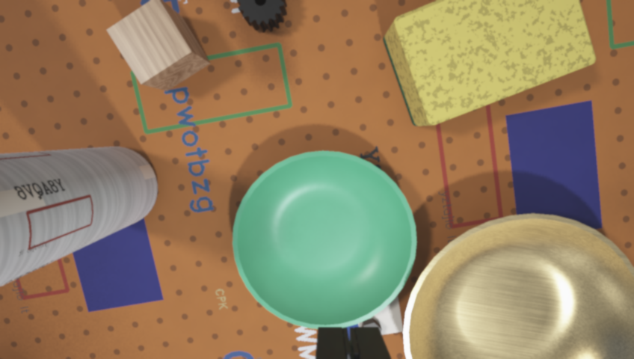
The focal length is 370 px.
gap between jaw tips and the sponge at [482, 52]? It's 16.2cm.
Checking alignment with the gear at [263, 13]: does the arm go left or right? Left, I think.
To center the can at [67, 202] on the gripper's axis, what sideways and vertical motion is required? Just 11.9cm to the left and 3.8cm up.
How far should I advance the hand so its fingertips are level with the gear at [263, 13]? The gear at [263, 13] is 11.2cm ahead.
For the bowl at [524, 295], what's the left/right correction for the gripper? Looks like 13.2cm to the right.
